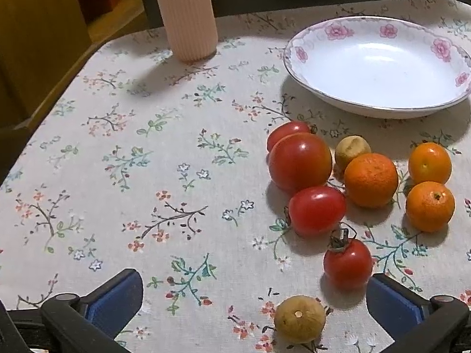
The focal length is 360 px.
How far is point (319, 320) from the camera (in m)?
0.166
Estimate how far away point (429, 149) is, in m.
0.214
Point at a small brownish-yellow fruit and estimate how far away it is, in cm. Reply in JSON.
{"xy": [299, 317], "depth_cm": 16.4}
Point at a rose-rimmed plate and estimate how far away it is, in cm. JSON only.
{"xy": [372, 66], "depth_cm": 32.6}
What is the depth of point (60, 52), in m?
0.704
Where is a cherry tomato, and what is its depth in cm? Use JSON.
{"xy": [315, 210], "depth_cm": 20.4}
